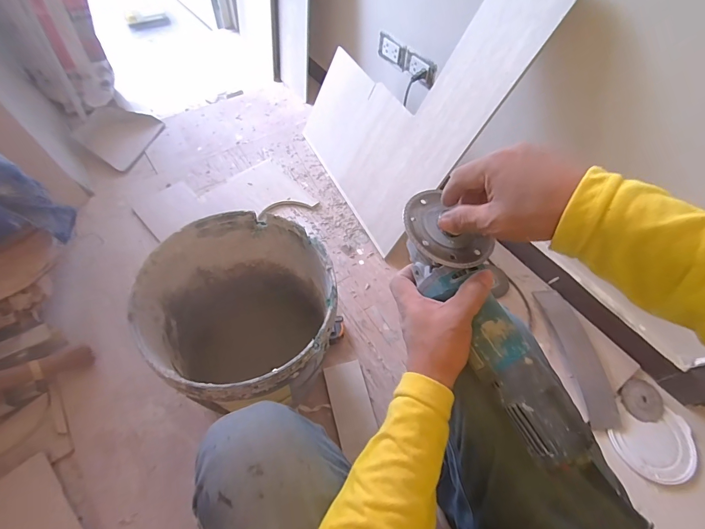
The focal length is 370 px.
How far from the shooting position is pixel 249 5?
168.8cm

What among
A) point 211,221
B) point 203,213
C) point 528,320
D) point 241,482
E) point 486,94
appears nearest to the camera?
point 241,482

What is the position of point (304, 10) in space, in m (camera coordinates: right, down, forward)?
(-0.160, -0.851, 1.224)

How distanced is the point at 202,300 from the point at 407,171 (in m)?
0.564

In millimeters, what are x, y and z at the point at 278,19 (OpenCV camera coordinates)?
(-274, -913, 1362)

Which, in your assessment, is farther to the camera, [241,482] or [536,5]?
[536,5]

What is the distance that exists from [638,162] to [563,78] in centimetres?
22.7

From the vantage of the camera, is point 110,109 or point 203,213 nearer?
point 203,213

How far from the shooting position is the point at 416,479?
0.303 metres

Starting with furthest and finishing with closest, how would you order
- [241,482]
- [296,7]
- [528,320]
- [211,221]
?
[296,7]
[528,320]
[211,221]
[241,482]

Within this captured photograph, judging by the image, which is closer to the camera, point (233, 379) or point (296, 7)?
point (233, 379)

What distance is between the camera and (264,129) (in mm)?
1321

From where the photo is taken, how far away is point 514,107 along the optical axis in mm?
821

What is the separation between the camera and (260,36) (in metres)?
1.727

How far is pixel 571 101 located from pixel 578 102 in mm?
16

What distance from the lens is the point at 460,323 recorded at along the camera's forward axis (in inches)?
13.16

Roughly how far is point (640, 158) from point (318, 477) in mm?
829

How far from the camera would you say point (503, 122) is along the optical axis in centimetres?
85.4

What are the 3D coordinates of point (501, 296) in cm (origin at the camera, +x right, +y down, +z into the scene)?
(38.5, 8.3, 94.4)

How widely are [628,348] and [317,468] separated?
2.859 ft

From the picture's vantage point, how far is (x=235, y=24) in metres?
1.766

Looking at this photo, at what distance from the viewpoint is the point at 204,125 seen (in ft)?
4.344

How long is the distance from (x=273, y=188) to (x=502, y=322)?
3.012 ft
